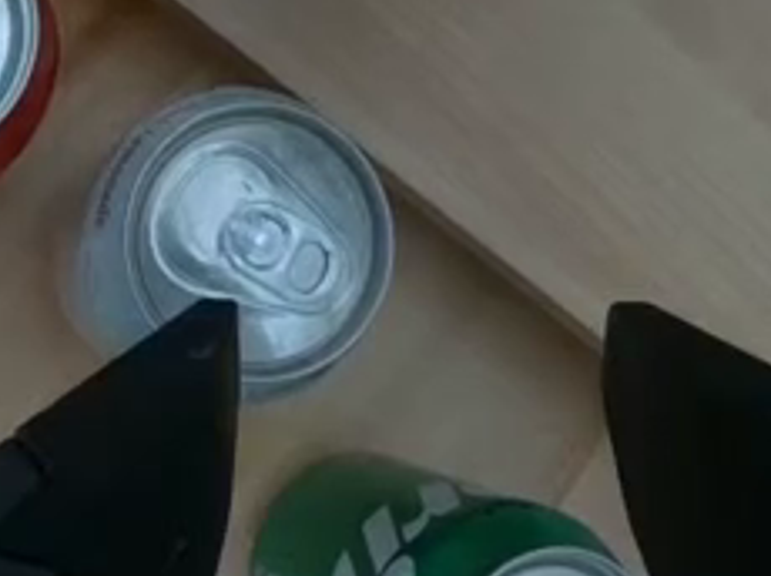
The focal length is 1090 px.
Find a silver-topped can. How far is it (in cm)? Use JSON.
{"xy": [236, 212], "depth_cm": 21.3}
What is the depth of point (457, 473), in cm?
34.9
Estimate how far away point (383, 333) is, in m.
0.35
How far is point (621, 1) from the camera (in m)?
0.34
